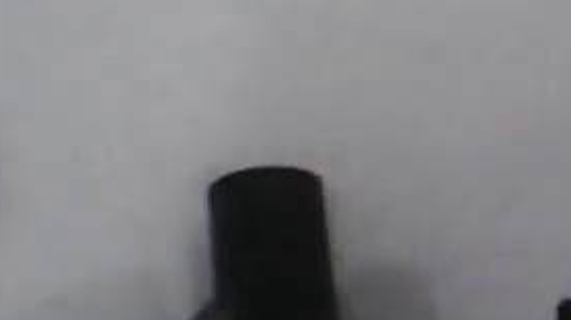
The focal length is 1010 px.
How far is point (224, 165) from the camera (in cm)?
15.7
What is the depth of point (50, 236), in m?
0.150
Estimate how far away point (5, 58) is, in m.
0.160
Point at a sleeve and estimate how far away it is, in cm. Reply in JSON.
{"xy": [278, 280], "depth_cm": 13.9}
